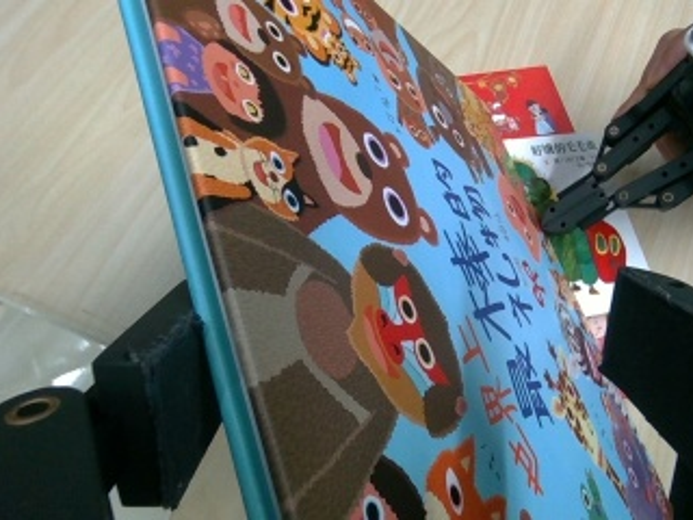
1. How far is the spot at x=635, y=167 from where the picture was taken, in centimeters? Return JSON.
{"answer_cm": 33.9}
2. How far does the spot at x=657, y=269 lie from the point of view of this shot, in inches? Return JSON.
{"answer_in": 12.4}
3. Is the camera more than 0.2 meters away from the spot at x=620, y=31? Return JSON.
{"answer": true}
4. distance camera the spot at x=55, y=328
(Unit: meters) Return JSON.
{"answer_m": 0.275}
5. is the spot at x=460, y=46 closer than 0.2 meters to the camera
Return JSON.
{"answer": false}
